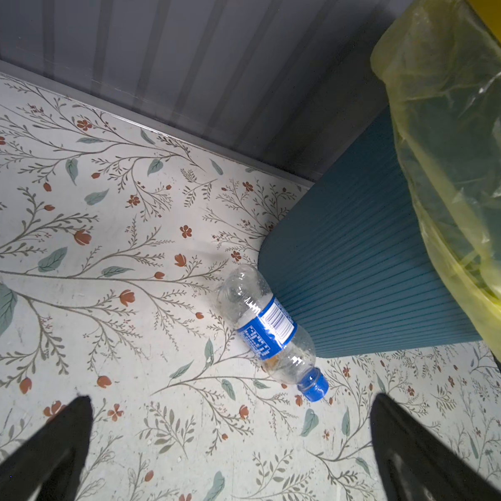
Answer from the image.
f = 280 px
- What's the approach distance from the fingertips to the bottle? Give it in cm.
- Roughly 15.5 cm.
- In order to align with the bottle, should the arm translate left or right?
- It's right for the bottle.
